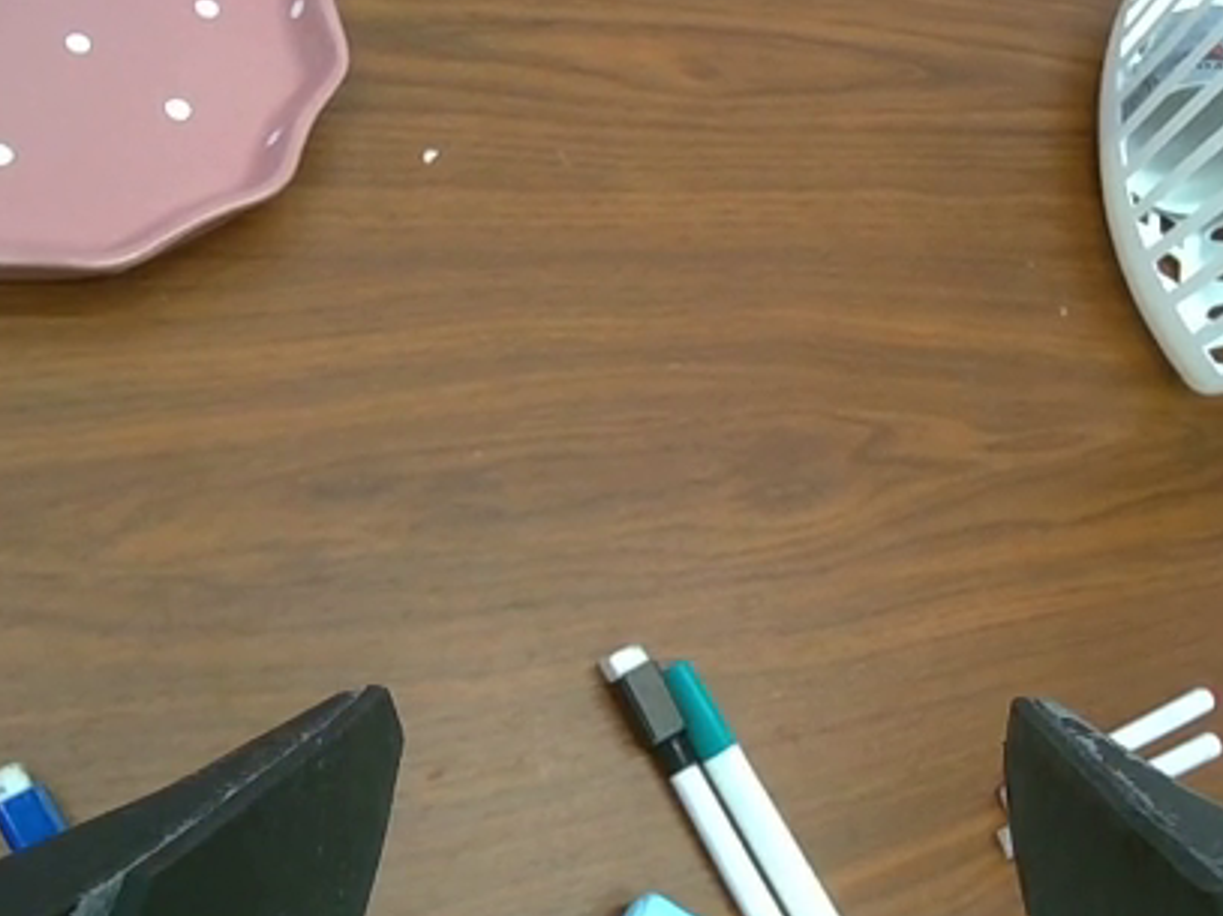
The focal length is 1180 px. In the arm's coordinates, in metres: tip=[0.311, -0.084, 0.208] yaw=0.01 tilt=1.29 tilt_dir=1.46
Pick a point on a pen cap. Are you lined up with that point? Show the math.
Pen cap: pixel (713, 734)
Spot straight below the gripper: (427, 892)
Offset right in the image ≈ 0.078 m
Offset up in the image ≈ 0.048 m
Image right, in the arm's axes = (cos(yaw), sin(yaw)) = (cos(0.01), sin(0.01)) = (1.000, 0.010)
Image up, in the arm's axes = (-sin(yaw), cos(yaw)) = (-0.010, 1.000)
Move = offset right × image right + offset up × image up = 0.078 × (1.000, 0.010) + 0.048 × (-0.010, 1.000) = (0.078, 0.049) m
Target = tip + move = (0.311, -0.084) + (0.078, 0.049) = (0.389, -0.035) m
Distance to move = √(0.078² + 0.049²) = 0.092 m
Lined up (within 0.02 m)? 0.092 ≥ 0.02, so no
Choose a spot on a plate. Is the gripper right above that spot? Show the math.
Plate: pixel (64, 49)
Spot straight below the gripper: (427, 892)
Offset right in the image ≈ -0.134 m
Offset up in the image ≈ 0.226 m
Image right, in the arm's axes = (cos(yaw), sin(yaw)) = (cos(0.01), sin(0.01)) = (1.000, 0.010)
Image up, in the arm's axes = (-sin(yaw), cos(yaw)) = (-0.010, 1.000)
Move = offset right × image right + offset up × image up = -0.134 × (1.000, 0.010) + 0.226 × (-0.010, 1.000) = (-0.136, 0.225) m
Target = tip + move = (0.311, -0.084) + (-0.136, 0.225) = (0.175, 0.141) m
Distance to move = √((-0.136)² + 0.225²) = 0.263 m
Lined up (within 0.02 m)? 0.263 ≥ 0.02, so no
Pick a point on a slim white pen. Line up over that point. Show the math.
Slim white pen: pixel (632, 674)
Spot straight below the gripper: (427, 892)
Offset right in the image ≈ 0.051 m
Offset up in the image ≈ 0.062 m
Image right, in the arm's axes = (cos(yaw), sin(yaw)) = (cos(0.01), sin(0.01)) = (1.000, 0.010)
Image up, in the arm's axes = (-sin(yaw), cos(yaw)) = (-0.010, 1.000)
Move = offset right × image right + offset up × image up = 0.051 × (1.000, 0.010) + 0.062 × (-0.010, 1.000) = (0.050, 0.063) m
Target = tip + move = (0.311, -0.084) + (0.050, 0.063) = (0.361, -0.021) m
Distance to move = √(0.050² + 0.063²) = 0.080 m
Lined up already (within 0.02 m)? 0.080 ≥ 0.02, so no
